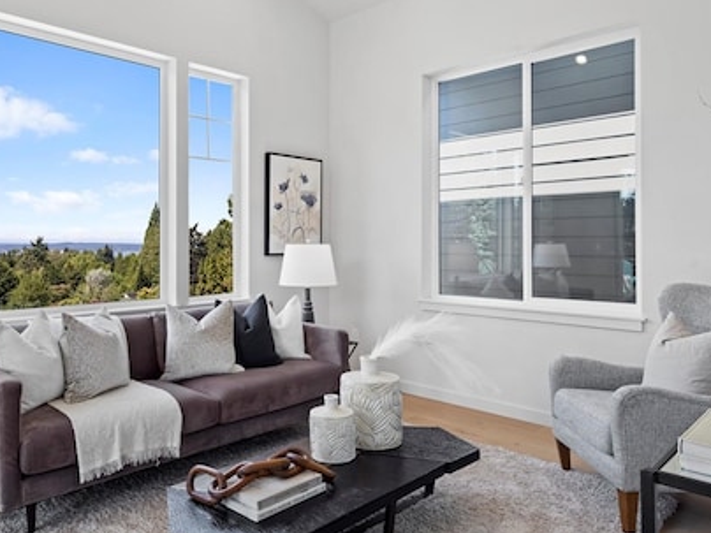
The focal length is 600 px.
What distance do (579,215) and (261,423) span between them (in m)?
2.44

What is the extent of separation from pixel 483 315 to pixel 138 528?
9.28 ft

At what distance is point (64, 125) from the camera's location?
365cm

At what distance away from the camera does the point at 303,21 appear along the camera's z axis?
5.04m

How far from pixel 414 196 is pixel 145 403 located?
9.12ft

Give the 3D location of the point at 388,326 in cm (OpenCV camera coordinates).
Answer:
(25, 49, 489)

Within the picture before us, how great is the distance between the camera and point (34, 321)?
2735mm

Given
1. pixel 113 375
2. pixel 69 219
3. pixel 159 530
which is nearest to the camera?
pixel 159 530

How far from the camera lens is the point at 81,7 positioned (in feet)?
11.7

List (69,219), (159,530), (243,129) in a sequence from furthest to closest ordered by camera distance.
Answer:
1. (243,129)
2. (69,219)
3. (159,530)

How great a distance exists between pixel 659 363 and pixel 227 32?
3.53m

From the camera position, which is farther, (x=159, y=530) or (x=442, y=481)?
(x=442, y=481)

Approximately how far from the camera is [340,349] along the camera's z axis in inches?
150

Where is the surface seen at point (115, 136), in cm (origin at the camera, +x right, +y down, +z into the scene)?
(-163, -89, 390)

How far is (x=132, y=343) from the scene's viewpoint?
3192 mm

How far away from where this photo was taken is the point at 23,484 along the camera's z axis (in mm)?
2220

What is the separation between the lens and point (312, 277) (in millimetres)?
4236

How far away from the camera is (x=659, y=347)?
9.90ft

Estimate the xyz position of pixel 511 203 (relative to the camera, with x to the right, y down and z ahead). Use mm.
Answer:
(1074, -442, 4426)

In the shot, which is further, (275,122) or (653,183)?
(275,122)

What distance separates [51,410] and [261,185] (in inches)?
104

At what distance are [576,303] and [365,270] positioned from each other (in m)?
1.65

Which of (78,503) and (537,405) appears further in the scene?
(537,405)
